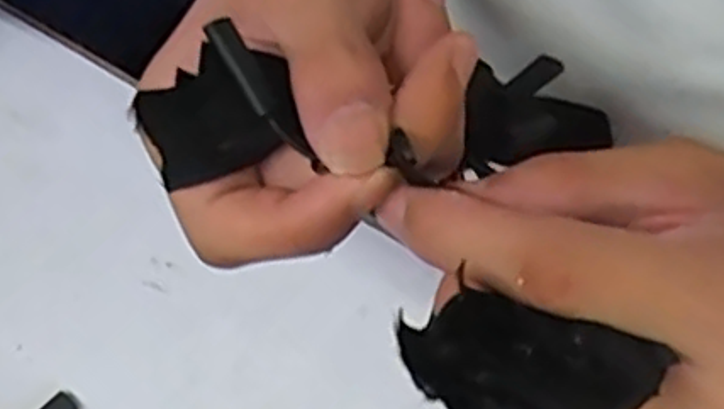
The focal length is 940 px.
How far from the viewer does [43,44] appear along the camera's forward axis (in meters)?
0.38

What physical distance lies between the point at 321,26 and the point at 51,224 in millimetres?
188

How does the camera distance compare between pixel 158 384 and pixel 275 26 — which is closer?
pixel 275 26

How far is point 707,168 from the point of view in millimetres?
208

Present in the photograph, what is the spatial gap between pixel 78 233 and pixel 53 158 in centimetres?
3.5

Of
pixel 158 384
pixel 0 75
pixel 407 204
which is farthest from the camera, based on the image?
pixel 0 75

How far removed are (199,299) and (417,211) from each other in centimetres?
16.4

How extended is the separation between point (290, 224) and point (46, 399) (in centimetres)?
16.7

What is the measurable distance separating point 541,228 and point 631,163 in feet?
0.12

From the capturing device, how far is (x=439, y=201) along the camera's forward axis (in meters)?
0.20

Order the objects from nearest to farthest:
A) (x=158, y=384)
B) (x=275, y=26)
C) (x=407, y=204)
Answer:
(x=407, y=204) → (x=275, y=26) → (x=158, y=384)

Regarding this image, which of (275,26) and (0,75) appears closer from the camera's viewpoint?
(275,26)

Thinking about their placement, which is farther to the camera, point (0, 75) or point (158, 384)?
point (0, 75)

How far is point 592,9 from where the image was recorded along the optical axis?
0.35m

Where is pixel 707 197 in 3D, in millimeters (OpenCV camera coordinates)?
(72, -2, 204)

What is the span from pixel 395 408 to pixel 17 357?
0.14 m

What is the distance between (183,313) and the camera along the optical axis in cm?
34.1

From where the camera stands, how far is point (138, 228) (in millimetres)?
351

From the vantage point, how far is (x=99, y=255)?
1.142 ft

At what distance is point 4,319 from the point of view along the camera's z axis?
0.34m

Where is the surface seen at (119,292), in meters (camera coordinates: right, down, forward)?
(-0.089, 0.033, 0.342)

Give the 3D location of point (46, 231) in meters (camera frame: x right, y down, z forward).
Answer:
(-0.122, 0.011, 0.356)

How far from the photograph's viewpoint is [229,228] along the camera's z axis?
0.685ft
